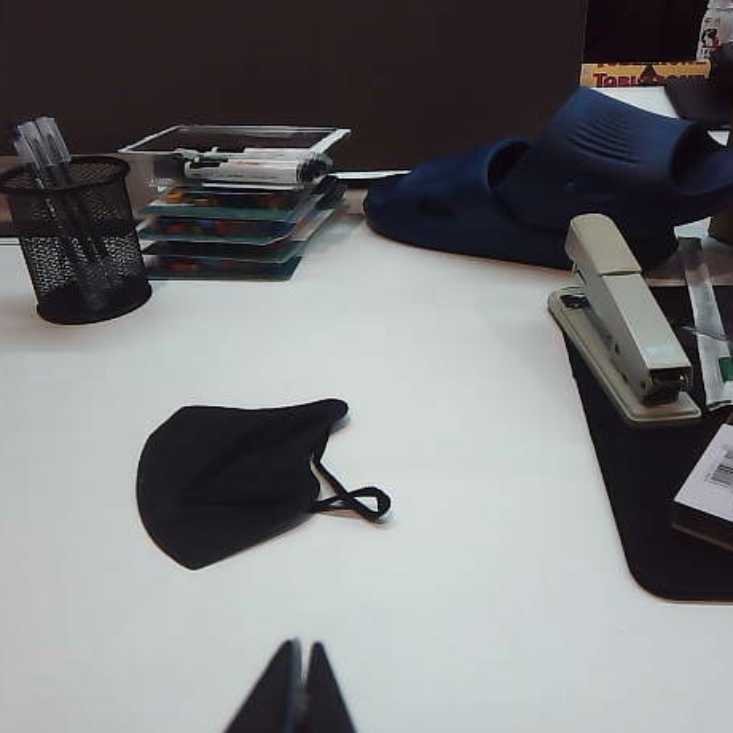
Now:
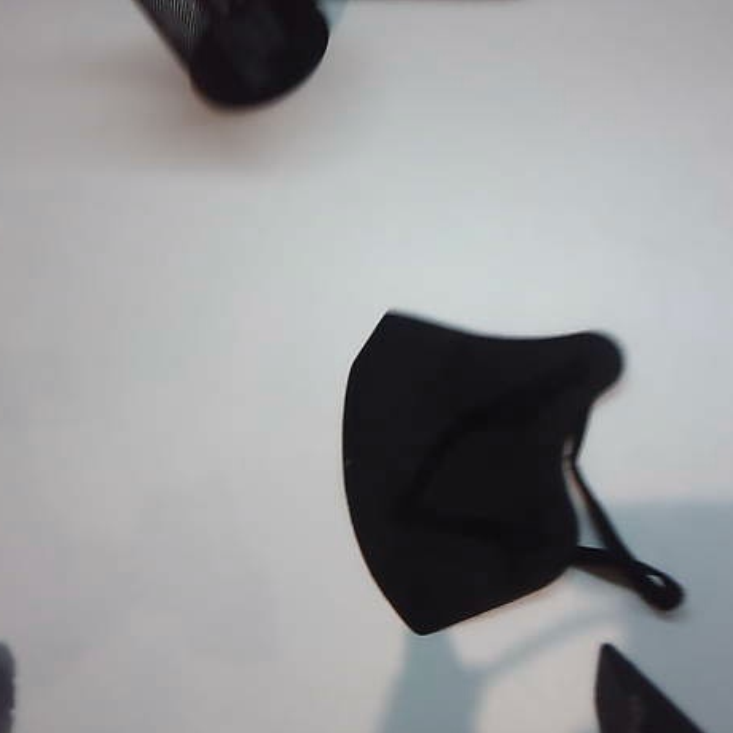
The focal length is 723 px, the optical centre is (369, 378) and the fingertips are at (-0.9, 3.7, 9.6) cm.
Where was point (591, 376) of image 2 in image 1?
[328, 417]
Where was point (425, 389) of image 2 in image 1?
[208, 438]
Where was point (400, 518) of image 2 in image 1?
[182, 506]
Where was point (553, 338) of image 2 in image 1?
[302, 405]
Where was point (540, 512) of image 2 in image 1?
[291, 486]
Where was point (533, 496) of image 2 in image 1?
[286, 479]
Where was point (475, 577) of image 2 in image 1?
[240, 529]
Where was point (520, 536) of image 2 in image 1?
[275, 501]
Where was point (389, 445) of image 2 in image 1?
[177, 469]
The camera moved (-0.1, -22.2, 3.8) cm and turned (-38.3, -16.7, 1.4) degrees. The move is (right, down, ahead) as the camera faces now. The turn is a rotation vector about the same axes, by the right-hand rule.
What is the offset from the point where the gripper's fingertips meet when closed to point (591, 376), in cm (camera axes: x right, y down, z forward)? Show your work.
Match in image 1: (328, 417)
Lens distortion: small
Corrected for the turn = (328, 417) rotated by (38.3, 16.7, -1.4) degrees = (561, -146)
Parallax in y = -146 - 376 = -522 px
Pixels from centre = -146 - 378 = -524 px
Depth = (focal length * move down - pixels from centre * move ahead) / parallax = (723 * (-22.2) - (-524) * 3.8) / (-522) = (-16050.6 - (-1991.2)) / (-522) = -14059.4 / (-522) = 26.9 cm
Right of the camera = (x - centre x) * depth / focal length = (591 - 369) * 26.9 / 723 = 8.3 cm
Down from the camera = (y - centre y) * depth / focal length = (376 - 378) * 26.9 / 723 = -0.1 cm
Offset = (right, down, depth) - fingertips = (8.3, -0.1, 26.9) - (-0.9, 3.7, 9.6) = (9.2, -3.8, 17.3) cm
Would the fingertips close on that exact spot? no
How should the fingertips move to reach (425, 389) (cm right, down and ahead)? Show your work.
Match in image 1: (208, 438)
Lens distortion: small
Corrected for the turn = (208, 438) rotated by (38.3, 16.7, -1.4) degrees = (415, -98)
Parallax in y = -98 - 389 = -487 px
Pixels from centre = -98 - 378 = -476 px
Depth = (focal length * move down - pixels from centre * move ahead) / parallax = (723 * (-22.2) - (-476) * 3.8) / (-487) = (-16050.6 - (-1808.8)) / (-487) = -14241.8 / (-487) = 29.2 cm
Right of the camera = (x - centre x) * depth / focal length = (425 - 369) * 29.2 / 723 = 2.3 cm
Down from the camera = (y - centre y) * depth / focal length = (389 - 378) * 29.2 / 723 = 0.4 cm
Offset = (right, down, depth) - fingertips = (2.3, 0.4, 29.2) - (-0.9, 3.7, 9.6) = (3.2, -3.3, 19.6) cm
Would the fingertips close on that exact spot? no
